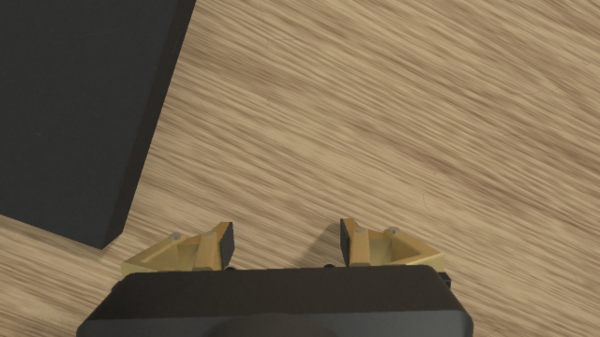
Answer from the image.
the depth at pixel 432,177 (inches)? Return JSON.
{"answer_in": 6.6}

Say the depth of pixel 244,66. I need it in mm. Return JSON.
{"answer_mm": 154}

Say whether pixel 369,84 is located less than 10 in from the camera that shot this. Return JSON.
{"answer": true}

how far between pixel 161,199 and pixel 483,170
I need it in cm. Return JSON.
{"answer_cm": 16.7}

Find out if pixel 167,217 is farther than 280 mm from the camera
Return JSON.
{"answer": false}

